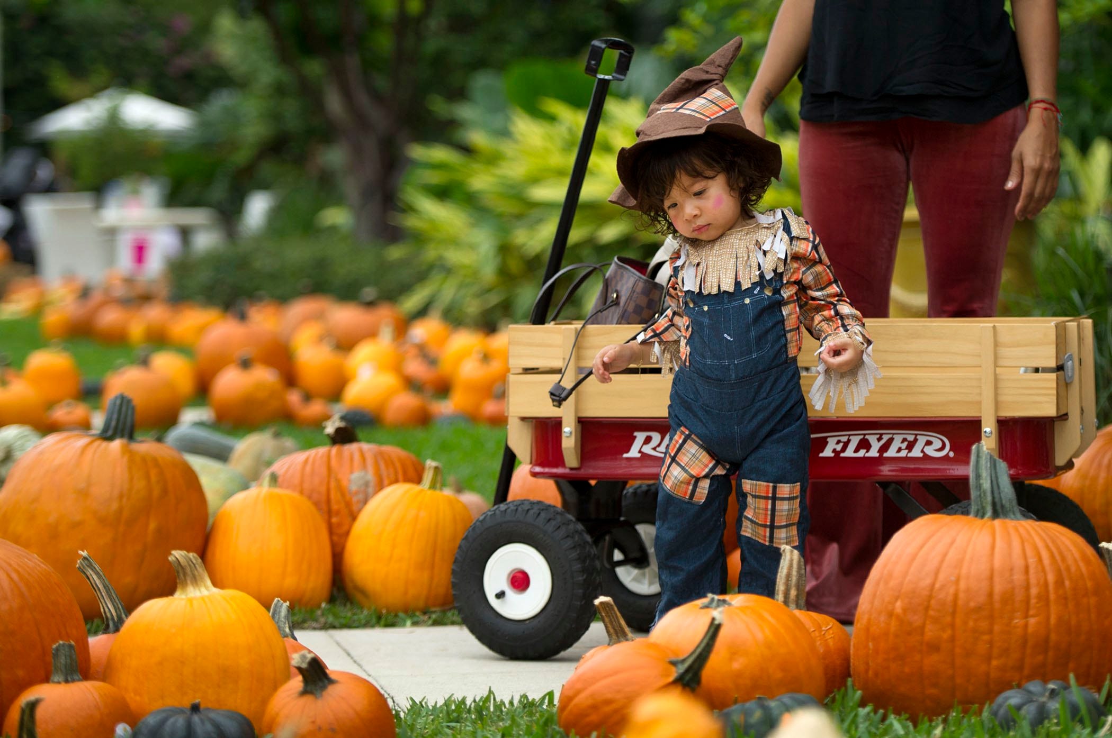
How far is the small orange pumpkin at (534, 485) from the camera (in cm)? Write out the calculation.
Opposite edges: (508, 490), (561, 497)
True size ~ 16.7 cm
Size in the image = sqrt((561 - 508)**2 + (497 - 490)**2) = 53 px
Focal length ~ 2550 px
Depth = focal length * true size / size in the image = 2550 * 16.7 / 53 = 803.5 cm
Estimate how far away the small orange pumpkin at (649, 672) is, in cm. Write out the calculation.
Opposite edges: (557, 721), (722, 623)
True size ~ 33.4 cm
Size in the image = sqrt((722 - 557)**2 + (721 - 623)**2) = 192 px
Depth = focal length * true size / size in the image = 2550 * 33.4 / 192 = 443.6 cm
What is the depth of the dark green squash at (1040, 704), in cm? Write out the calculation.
Opposite edges: (990, 707), (1104, 707)
True size ~ 19.6 cm
Size in the image = 1104 - 990 = 114 px
Depth = focal length * true size / size in the image = 2550 * 19.6 / 114 = 438.4 cm
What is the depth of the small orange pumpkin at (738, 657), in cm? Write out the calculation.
Opposite edges: (650, 639), (814, 639)
True size ~ 29.4 cm
Size in the image = 814 - 650 = 164 px
Depth = focal length * true size / size in the image = 2550 * 29.4 / 164 = 457.1 cm
